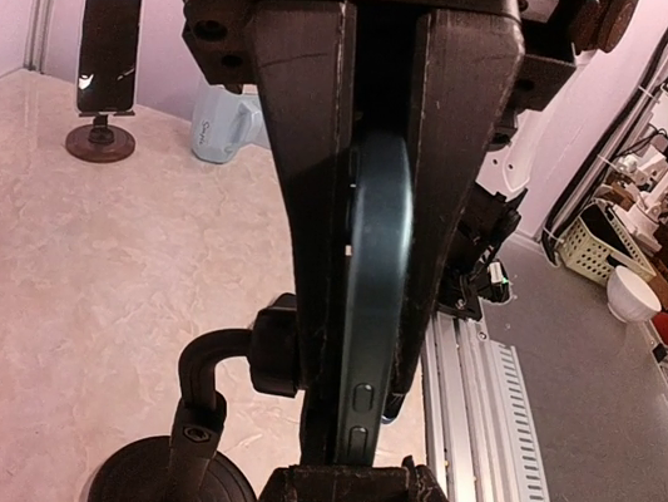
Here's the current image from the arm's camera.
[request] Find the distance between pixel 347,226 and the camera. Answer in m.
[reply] It's 0.084 meters away.
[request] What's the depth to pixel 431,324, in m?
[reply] The camera is 0.484 meters from pixel 431,324.
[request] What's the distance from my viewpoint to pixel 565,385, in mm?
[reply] That's 483 millimeters.
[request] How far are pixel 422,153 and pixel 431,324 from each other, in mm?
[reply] About 427 millimeters apart.
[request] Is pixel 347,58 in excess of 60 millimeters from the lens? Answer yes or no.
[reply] yes
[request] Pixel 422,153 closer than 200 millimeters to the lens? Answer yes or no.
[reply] yes
